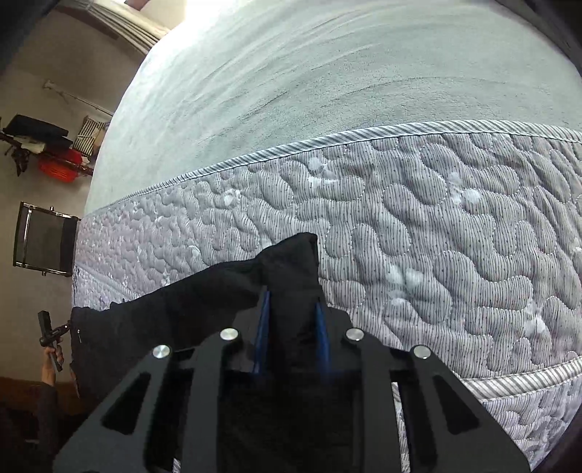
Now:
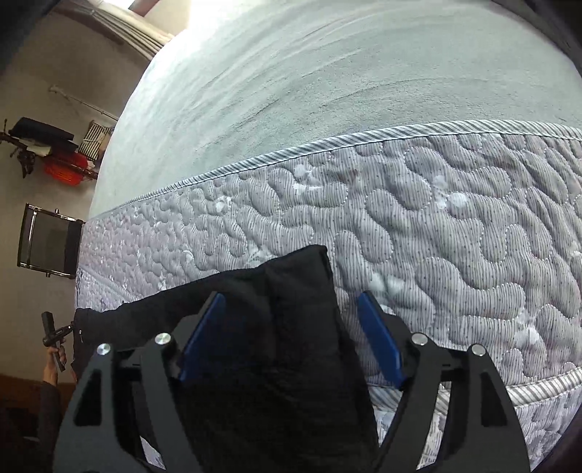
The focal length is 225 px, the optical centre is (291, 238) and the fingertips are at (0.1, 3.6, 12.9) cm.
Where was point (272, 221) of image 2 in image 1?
[286, 215]
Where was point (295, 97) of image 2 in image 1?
[305, 90]
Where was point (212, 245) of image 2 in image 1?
[220, 240]
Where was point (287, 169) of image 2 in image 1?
[301, 162]
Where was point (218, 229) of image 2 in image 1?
[227, 223]
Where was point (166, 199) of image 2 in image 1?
[168, 193]
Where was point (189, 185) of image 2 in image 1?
[193, 178]
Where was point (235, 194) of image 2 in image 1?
[245, 187]
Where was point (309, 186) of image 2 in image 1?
[324, 179]
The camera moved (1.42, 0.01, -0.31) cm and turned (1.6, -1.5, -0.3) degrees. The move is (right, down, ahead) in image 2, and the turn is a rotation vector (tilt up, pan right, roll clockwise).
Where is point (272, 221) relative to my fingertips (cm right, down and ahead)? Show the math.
Same point in image 1: (286, 215)
Lens distortion: small
Without the rotation = (286, 215) rotated by (-1.6, 1.5, 0.3) degrees = (292, 221)
Shift in x = 292 - 272 = 20 px
Pixels from centre = 292 - 291 = 1 px
Depth = (focal length * move right - pixels from centre * move ahead) / shift = (225 * 1.42 - 1 * (-0.31)) / 20 = (319.5 - (-0.31)) / 20 = 319.81 / 20 = 16.0 cm
Right of the camera = (x - centre x) * depth / focal length = (272 - 291) * 16.0 / 225 = -1.4 cm
Down from the camera = (y - centre y) * depth / focal length = (221 - 238) * 16.0 / 225 = -1.2 cm
Offset = (right, down, depth) - fingertips = (-1.4, -1.2, 16.0) - (0.1, 3.6, 12.9) = (-1.5, -4.8, 3.1) cm
Between the fingers? no
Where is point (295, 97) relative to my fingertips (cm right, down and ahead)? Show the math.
Same point in image 1: (305, 90)
Lens distortion: too large to triangulate
Depth ≈ 17.6 cm
Right of the camera ≈ 0.4 cm
Down from the camera ≈ -13.0 cm
Offset = (right, down, depth) - fingertips = (0.4, -13.0, 17.6) - (0.1, 3.6, 12.9) = (0.3, -16.6, 4.7) cm
Between the fingers? no
